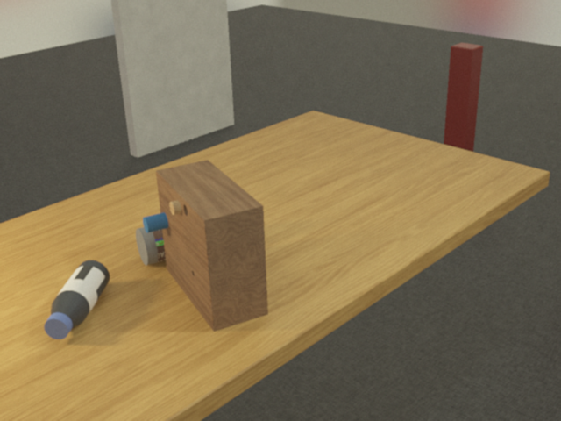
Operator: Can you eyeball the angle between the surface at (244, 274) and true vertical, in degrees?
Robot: ~0°.
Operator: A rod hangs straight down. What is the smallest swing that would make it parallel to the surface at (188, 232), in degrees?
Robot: ~0°.
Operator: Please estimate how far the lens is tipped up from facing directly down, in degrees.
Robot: ~64°.
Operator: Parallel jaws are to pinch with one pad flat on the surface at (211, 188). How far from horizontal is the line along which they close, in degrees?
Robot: ~90°.
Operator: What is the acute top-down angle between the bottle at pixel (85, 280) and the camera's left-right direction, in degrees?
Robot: ~83°.
